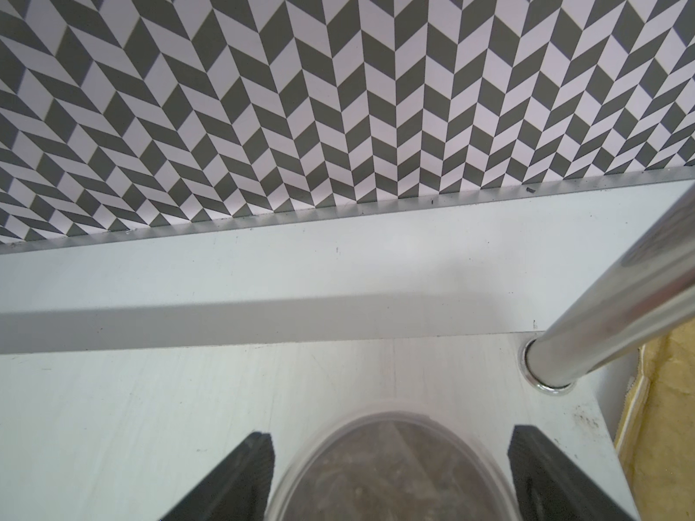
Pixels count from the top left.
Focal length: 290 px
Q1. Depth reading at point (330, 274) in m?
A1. 0.287 meters or so.

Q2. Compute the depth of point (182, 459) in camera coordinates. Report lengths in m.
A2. Maybe 0.159 meters.

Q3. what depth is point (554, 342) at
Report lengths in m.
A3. The depth is 0.131 meters.

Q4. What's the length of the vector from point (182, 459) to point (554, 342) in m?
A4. About 0.200 meters apart.

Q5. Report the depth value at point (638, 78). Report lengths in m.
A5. Point (638, 78) sits about 0.243 meters away.

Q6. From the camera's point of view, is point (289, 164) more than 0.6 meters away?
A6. no

